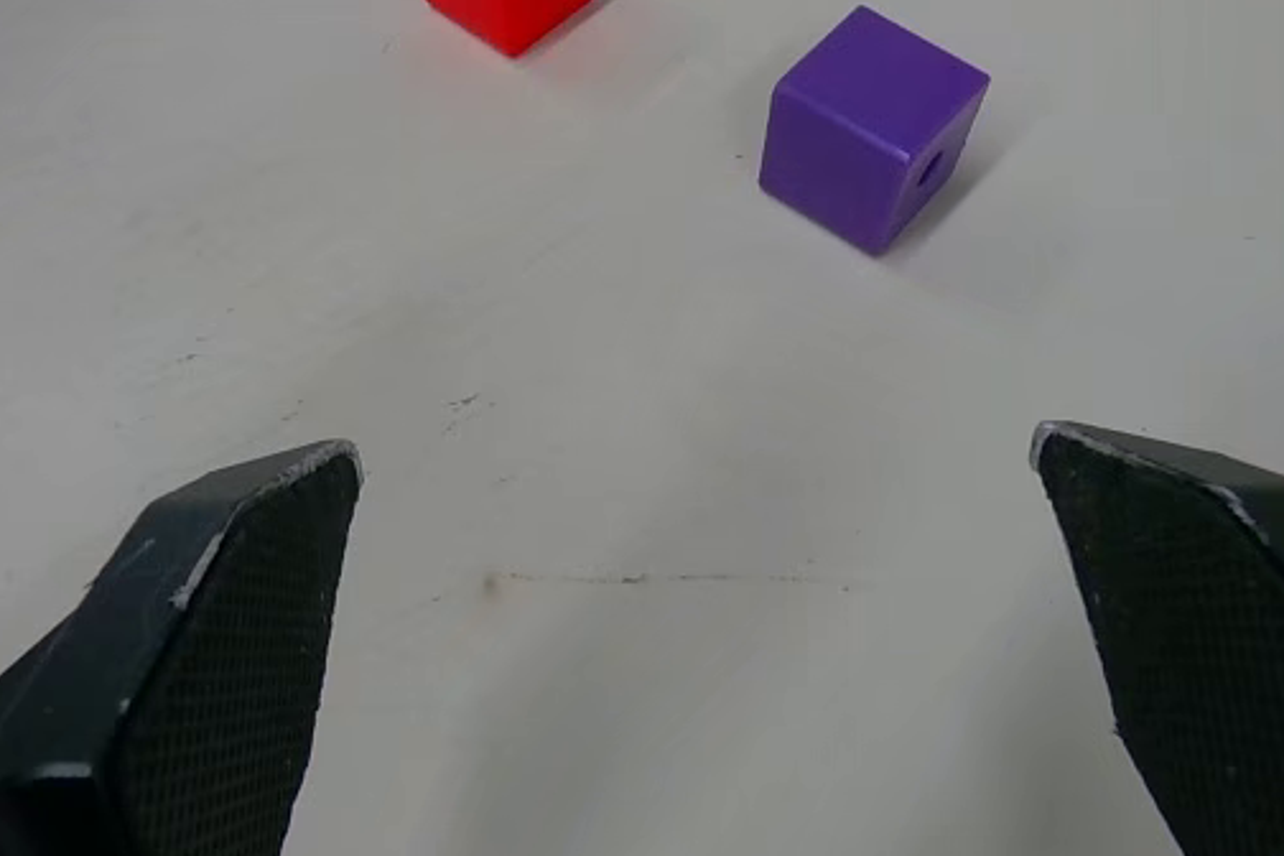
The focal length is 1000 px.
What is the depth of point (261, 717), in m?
0.07
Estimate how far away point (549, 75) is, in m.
0.22
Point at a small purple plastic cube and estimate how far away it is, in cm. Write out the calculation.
Position in the image: (872, 113)
Edge pixels: (814, 218), (917, 36)
Apparent size = sqrt((917 - 814)^2 + (218 - 36)^2) = 209 px
True size: about 3.7 cm
Distance = focal length * true size / apparent size = 1000 * 3.7 / 209 = 17.7 cm
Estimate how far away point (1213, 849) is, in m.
0.08
